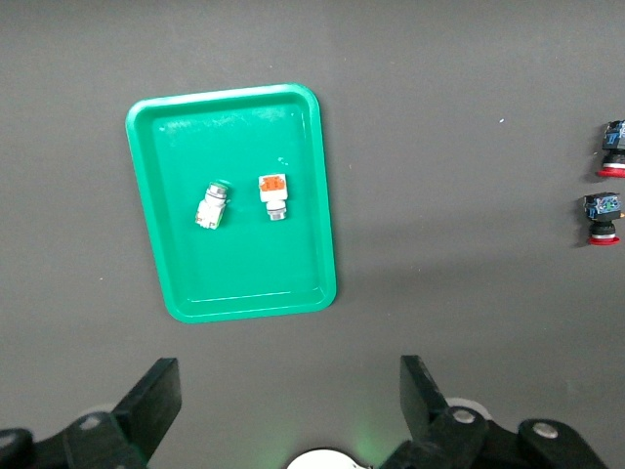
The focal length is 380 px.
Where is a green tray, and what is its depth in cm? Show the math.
Pixel: (257, 266)
Edges: (219, 91), (245, 318)
Span in pixels = sqrt((245 - 219)**2 + (318 - 91)**2) = 228 px
True span ~ 33.2 cm
Depth = focal length * true span / span in pixels = 380 * 33.2 / 228 = 55.3 cm
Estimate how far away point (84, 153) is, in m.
0.545
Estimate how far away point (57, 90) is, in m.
0.522
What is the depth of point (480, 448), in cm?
9.6
